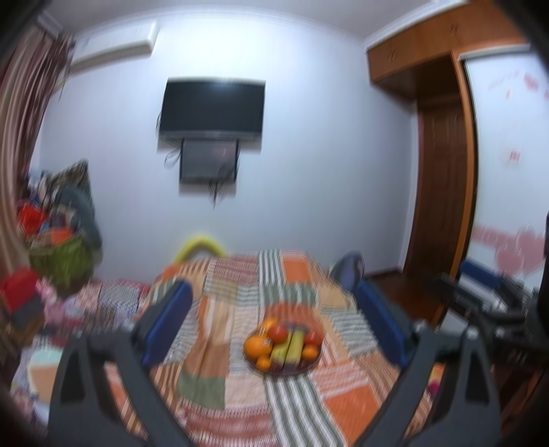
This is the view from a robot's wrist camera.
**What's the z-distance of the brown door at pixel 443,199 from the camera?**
5.2 feet

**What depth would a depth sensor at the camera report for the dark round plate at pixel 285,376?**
1.2 feet

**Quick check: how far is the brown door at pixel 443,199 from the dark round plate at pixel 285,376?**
6.8 feet

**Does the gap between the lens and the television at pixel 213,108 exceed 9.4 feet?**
nope

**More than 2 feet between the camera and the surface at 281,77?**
yep

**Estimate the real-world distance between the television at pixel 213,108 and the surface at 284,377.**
4.8 feet

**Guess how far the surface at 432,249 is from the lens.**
5.5 feet

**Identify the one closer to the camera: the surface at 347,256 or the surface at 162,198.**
the surface at 162,198

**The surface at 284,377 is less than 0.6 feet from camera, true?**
nope

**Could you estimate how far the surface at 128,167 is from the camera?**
4.0 feet

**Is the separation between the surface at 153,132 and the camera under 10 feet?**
yep

